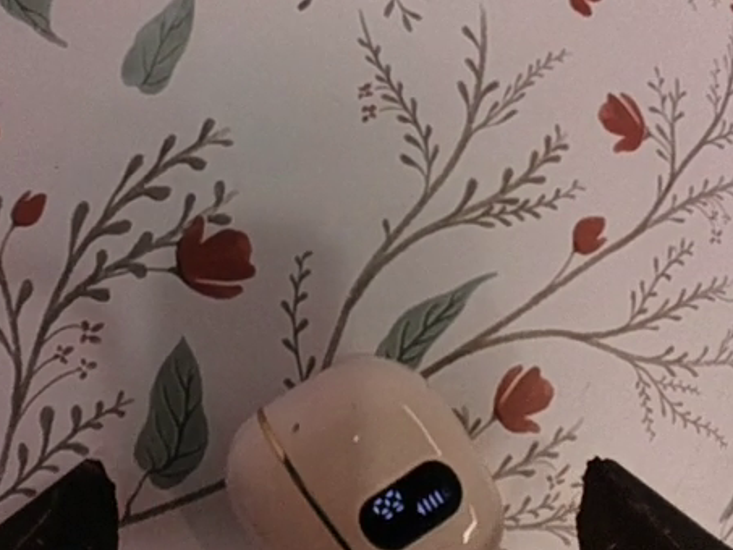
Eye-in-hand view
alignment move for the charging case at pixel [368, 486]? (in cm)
0.3 cm right; 1.0 cm up

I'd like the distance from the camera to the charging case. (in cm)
approximately 8.5 cm

